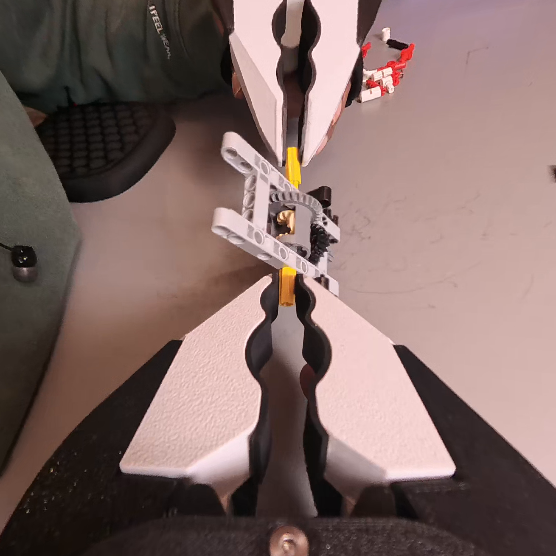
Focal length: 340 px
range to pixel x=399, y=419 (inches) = 2.7
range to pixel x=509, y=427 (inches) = 5.2
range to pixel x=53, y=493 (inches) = 2.3
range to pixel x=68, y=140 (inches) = 13.8
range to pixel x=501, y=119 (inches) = 9.6
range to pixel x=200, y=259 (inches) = 9.3
